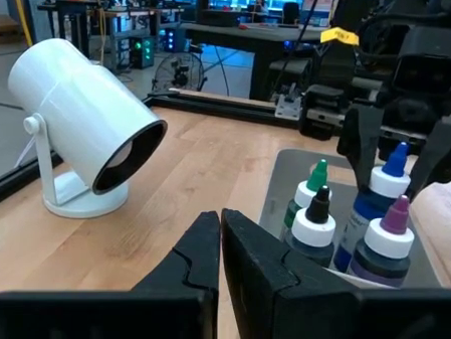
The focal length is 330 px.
Q: How long do you think the large white cylinder is?
A: About 173 mm
Q: What's the grasp width for the large white cylinder?
A: About 98 mm
Q: depth from camera for the black-tipped bottle located at 314,222
A: About 229 mm
